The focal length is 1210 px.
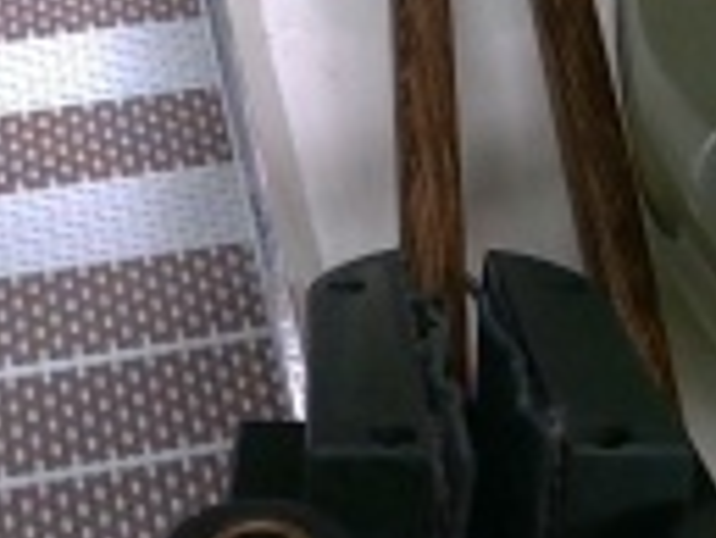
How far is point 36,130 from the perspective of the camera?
14.5cm

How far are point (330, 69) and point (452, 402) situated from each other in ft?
0.226

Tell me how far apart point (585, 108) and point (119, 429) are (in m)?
0.058

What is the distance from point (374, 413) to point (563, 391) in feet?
0.045

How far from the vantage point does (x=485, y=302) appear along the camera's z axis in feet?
0.328

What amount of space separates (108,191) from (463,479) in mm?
69

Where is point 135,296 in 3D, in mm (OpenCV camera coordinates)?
(-25, 3, 135)

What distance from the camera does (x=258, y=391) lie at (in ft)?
0.428

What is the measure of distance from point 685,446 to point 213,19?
0.080 m

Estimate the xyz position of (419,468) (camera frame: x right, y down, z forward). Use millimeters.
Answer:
(4, 13, 79)

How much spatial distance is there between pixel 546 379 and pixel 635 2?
0.115ft

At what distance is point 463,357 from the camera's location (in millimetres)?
101

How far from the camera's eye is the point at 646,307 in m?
0.111

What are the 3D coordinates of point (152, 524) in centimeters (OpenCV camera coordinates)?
(-2.1, 2.6, 12.2)

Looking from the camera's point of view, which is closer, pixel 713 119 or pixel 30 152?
pixel 713 119

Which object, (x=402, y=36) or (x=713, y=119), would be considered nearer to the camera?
(x=713, y=119)

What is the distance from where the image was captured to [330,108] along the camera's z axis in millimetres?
149

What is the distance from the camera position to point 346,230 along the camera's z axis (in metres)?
0.141

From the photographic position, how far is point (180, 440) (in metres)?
0.127

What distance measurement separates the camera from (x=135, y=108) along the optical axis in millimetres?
148
